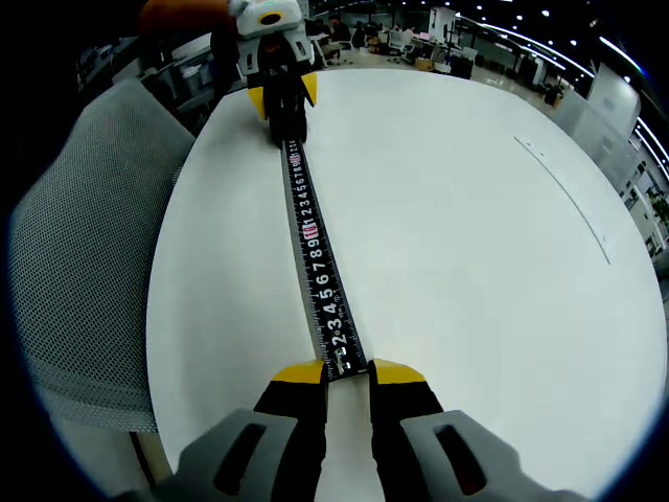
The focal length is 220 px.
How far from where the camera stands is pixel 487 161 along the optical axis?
0.237m

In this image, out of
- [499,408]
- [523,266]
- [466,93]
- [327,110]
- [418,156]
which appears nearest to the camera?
[499,408]

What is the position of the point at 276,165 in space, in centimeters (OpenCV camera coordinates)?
(-7.4, -10.3, 22.7)

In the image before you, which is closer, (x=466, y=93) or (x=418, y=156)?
(x=418, y=156)

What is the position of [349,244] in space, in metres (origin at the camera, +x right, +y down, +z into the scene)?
(0.006, -0.011, 0.173)

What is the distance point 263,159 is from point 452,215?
0.217 m

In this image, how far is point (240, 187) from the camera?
0.212 metres

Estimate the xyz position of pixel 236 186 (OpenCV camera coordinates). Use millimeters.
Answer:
(-115, -77, 214)

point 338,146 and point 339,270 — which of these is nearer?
point 339,270

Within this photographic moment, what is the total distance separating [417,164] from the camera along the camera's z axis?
224 millimetres

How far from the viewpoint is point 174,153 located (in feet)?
0.870

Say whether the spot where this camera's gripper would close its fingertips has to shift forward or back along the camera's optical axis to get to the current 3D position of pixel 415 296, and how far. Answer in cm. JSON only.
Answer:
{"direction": "forward", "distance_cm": 2.5}

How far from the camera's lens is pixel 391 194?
0.657 feet

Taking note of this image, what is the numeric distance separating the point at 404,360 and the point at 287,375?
0.078m

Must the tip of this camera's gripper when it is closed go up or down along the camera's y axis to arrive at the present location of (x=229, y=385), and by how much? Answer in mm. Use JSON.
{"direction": "down", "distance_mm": 26}

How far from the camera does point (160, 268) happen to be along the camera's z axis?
0.166m

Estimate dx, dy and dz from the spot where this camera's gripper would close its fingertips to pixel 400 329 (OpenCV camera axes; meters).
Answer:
(0.035, -0.013, 0.014)

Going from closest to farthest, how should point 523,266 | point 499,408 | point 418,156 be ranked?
point 499,408 → point 523,266 → point 418,156

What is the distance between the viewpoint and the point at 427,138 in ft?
0.839

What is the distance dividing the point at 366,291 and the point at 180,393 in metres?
0.168

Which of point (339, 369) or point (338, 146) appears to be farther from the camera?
point (338, 146)

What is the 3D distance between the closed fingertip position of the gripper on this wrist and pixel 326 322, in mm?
27

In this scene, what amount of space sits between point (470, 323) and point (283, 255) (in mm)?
152

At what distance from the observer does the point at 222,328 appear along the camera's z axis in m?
0.140

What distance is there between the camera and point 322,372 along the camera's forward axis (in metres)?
0.094

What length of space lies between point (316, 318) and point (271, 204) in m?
0.119

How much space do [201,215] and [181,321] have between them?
11.1 centimetres
